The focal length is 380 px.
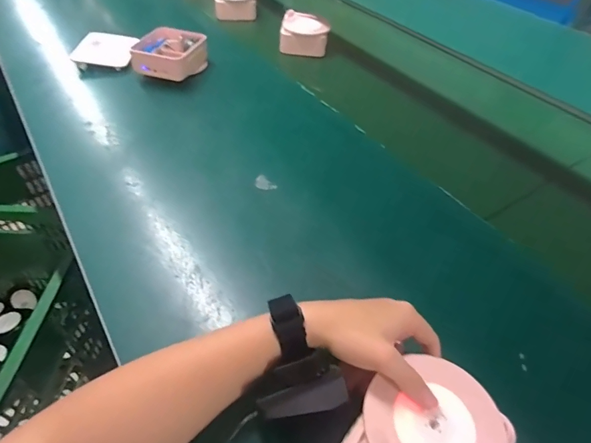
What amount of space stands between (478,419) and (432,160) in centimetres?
74.4

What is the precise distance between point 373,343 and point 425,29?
139.0cm

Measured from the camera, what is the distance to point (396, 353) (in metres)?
0.287

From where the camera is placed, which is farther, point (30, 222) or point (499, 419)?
point (30, 222)

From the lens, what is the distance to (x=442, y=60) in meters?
1.193

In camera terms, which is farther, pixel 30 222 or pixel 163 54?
pixel 30 222

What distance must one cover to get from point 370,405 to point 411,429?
1.30 inches

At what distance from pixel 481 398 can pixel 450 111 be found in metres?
0.786

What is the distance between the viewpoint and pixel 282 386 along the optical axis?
11.19 inches

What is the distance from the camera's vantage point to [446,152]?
92.2cm

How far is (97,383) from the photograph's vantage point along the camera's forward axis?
288 millimetres

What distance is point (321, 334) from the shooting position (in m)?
0.300

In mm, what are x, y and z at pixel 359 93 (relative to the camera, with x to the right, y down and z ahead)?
(152, -305, 906)

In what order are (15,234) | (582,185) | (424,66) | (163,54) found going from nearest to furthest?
(163,54)
(582,185)
(15,234)
(424,66)

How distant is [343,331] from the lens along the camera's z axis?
300 millimetres

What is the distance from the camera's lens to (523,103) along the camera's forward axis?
1.089 m

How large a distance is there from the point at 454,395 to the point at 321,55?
73.1cm

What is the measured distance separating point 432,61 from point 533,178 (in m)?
0.568

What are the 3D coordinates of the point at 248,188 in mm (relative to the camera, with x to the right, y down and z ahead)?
(-101, -70, 820)

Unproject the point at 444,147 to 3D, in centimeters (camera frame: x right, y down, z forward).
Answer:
(36.2, -18.0, 92.2)

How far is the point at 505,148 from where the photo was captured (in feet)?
2.826

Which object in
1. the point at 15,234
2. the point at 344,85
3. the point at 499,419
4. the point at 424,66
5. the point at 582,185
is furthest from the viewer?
the point at 424,66

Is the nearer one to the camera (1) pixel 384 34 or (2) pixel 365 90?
(2) pixel 365 90
